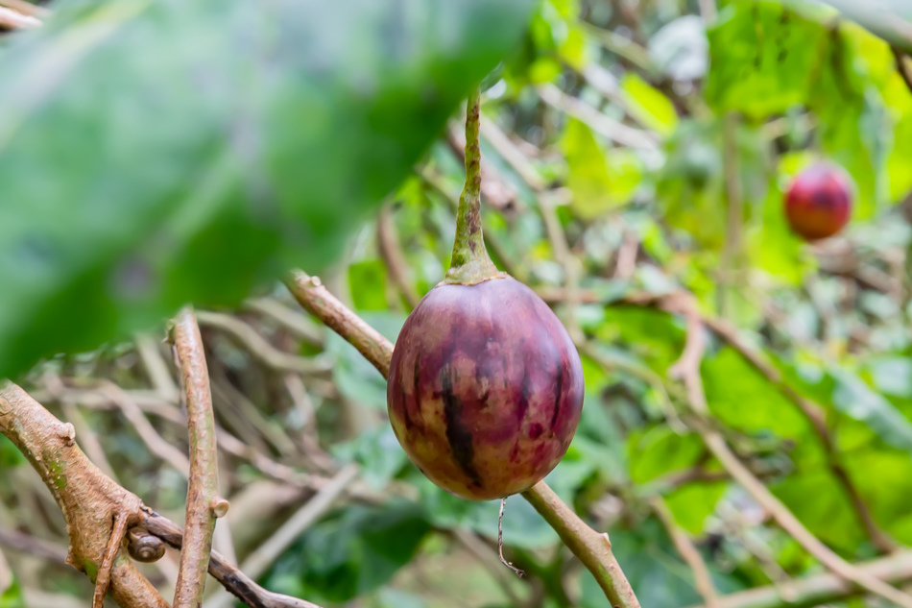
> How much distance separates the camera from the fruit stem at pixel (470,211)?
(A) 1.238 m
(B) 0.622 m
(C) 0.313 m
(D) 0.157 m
(C) 0.313 m
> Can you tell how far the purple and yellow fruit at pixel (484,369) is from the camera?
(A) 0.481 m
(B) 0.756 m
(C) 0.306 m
(C) 0.306 m
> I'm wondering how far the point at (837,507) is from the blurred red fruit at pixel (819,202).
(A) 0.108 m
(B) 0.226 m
(B) 0.226 m
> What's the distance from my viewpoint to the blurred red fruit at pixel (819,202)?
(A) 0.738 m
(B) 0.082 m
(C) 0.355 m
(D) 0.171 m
(A) 0.738 m
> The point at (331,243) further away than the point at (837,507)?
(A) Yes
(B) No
(B) No
